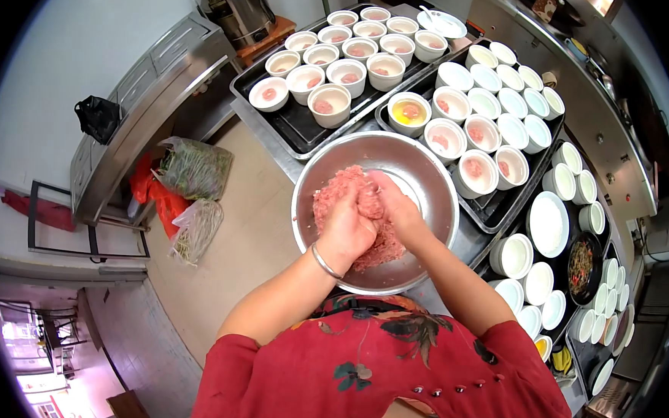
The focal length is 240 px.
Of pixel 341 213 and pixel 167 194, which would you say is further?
pixel 167 194

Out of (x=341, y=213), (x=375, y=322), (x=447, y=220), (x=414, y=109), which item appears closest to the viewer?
(x=375, y=322)

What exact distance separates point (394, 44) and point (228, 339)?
2.467 ft

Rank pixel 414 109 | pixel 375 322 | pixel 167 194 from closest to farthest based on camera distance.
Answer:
1. pixel 375 322
2. pixel 414 109
3. pixel 167 194

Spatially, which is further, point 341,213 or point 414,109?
point 414,109

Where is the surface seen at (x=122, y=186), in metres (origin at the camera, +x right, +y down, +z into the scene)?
(-1.776, -0.200, 1.350)

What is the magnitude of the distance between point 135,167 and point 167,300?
1021 mm

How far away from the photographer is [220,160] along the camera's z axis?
1.352m

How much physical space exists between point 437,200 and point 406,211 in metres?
0.187

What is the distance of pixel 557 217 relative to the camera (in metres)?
0.400

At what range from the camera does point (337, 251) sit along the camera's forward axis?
29.5cm

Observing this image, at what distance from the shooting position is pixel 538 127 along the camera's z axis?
0.418m

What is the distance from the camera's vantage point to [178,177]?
117.6 centimetres

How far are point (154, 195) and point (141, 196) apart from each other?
1.144ft

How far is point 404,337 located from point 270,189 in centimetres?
139.2

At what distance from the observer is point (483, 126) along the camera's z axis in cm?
45.3

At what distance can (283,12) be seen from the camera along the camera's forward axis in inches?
58.38

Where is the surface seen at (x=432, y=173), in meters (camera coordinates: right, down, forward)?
(0.201, -0.074, 0.451)

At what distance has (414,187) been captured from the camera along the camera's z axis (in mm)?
489

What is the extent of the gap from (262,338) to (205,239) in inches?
50.51

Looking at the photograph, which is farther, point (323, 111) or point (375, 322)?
point (323, 111)

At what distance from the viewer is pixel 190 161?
1.209m

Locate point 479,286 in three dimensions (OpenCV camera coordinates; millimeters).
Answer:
(209, 110, 278)
